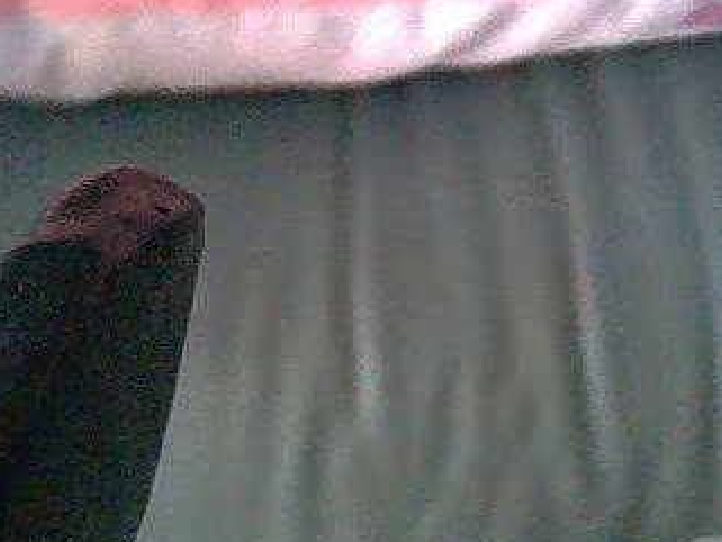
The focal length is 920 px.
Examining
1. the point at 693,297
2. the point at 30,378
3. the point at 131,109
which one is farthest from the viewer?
the point at 131,109

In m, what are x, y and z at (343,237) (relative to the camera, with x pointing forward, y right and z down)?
(0.252, -0.005, -0.009)

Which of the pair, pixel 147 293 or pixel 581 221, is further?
pixel 581 221

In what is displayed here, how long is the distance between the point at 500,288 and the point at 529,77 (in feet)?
0.204

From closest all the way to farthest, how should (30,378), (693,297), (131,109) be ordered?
(30,378) < (693,297) < (131,109)

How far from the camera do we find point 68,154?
28.8 cm

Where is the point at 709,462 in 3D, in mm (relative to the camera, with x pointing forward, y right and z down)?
(239, 91, 50)

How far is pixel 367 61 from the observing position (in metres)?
0.225

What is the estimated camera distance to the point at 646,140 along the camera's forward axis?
0.781 ft

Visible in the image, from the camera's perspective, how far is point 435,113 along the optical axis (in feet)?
0.845

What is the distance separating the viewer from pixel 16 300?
0.232ft

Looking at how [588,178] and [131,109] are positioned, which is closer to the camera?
[588,178]

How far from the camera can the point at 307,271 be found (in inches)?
9.92

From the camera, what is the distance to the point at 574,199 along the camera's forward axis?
0.239m

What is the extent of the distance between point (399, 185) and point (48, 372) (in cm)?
19.2

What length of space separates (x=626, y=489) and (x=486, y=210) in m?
0.082

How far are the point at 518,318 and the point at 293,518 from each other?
0.083 m

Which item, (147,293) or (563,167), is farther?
(563,167)

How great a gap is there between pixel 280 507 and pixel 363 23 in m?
0.131

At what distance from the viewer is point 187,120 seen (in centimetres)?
27.9

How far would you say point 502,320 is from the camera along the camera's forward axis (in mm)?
238

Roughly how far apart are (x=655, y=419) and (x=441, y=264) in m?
0.068

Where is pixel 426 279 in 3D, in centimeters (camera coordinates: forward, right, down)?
(24.4, 1.7, 0.2)
